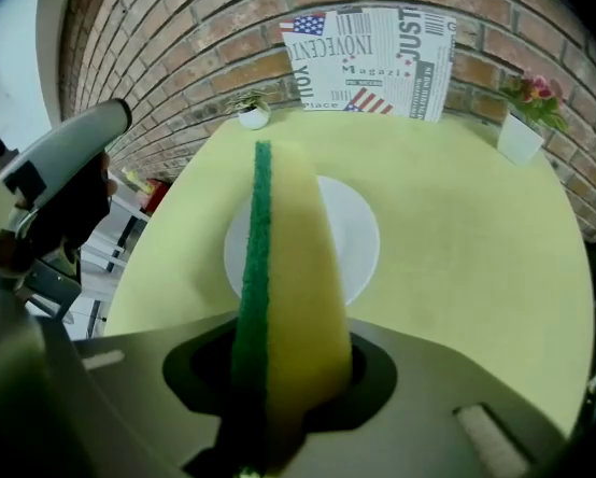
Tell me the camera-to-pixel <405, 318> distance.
Its depth is about 11.4cm.
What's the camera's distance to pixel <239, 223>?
Looks like 17.9cm.
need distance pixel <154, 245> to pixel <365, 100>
Somewhere around 43.7cm.
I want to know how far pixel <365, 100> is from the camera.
Maybe 21.9cm.
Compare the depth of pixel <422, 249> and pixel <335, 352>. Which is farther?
That's pixel <422, 249>.
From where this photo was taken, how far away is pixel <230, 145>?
It's about 28.3cm away.
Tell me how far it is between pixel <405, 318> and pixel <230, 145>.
Approximately 37.5cm.
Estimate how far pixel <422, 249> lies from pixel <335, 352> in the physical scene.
Approximately 12.3cm.
